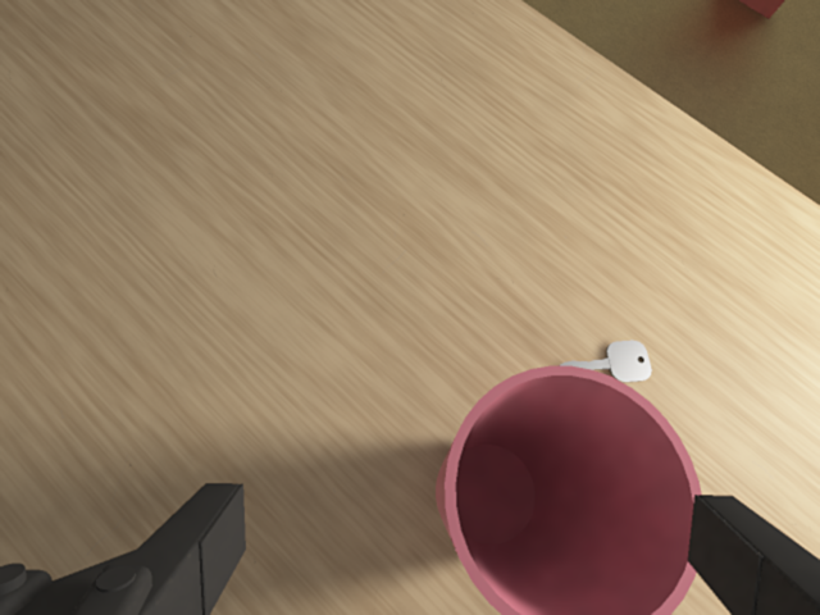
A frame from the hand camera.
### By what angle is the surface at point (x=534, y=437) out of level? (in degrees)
84°.

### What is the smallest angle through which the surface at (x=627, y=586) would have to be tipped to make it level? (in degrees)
84°.

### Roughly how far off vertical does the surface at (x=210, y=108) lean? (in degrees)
90°.

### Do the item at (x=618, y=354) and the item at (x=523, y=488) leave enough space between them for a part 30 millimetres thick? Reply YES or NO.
YES.

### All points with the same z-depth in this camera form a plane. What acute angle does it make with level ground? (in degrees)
21°.

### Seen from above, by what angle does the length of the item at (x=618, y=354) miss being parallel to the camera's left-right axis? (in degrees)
5°.

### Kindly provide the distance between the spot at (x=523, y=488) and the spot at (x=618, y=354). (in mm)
91 millimetres.

